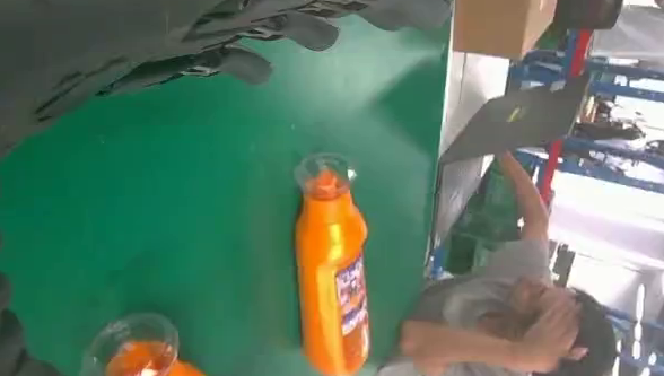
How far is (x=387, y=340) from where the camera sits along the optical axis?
3.153ft

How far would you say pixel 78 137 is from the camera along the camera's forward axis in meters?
0.288

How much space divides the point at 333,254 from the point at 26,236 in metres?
0.309

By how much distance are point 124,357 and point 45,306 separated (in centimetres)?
6.7

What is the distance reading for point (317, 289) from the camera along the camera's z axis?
54.4 centimetres

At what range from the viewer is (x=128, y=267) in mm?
345

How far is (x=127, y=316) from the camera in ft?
1.163

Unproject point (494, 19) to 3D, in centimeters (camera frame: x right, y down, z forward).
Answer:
(27.2, -28.3, 80.7)

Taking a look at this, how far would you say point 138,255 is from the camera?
351 millimetres

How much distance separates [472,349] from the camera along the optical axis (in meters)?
0.992

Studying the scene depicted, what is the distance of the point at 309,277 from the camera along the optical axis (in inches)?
21.20

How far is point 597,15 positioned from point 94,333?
72.82 inches

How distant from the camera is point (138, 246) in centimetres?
34.9

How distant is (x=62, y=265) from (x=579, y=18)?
1853 mm

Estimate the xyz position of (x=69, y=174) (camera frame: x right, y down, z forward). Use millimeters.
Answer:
(-156, -8, 288)

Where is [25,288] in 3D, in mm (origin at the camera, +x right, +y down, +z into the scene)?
(-176, 58, 280)
